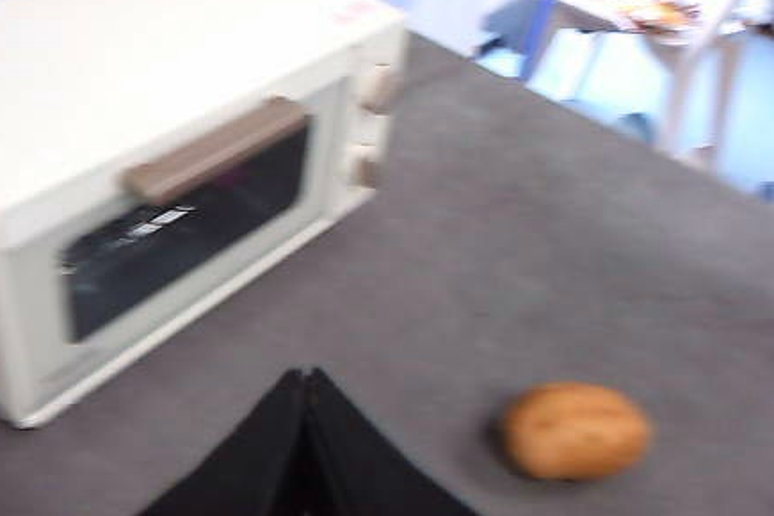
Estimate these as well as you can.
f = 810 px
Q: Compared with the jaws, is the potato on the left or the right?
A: right
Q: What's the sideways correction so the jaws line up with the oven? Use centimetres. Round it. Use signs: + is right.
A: -11
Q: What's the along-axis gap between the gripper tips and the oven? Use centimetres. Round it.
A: 32
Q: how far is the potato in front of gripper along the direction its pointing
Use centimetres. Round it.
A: 34
